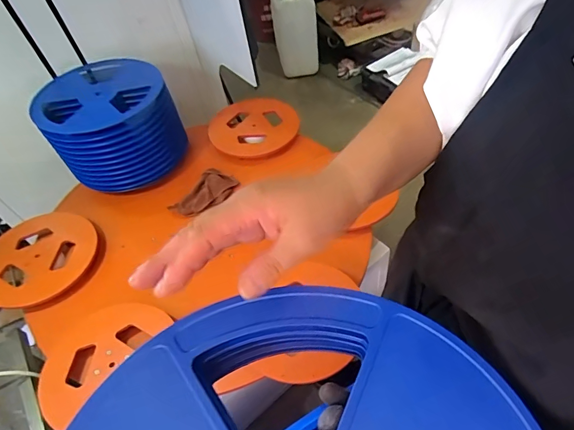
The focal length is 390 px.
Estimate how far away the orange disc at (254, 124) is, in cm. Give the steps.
Endpoints: (207, 128), (299, 128)
Real span ~ 28.0 cm
Apparent span = 299 - 207 = 92 px
Distance from the camera = focal length * real span / apparent span = 390 * 28.0 / 92 = 118.7 cm
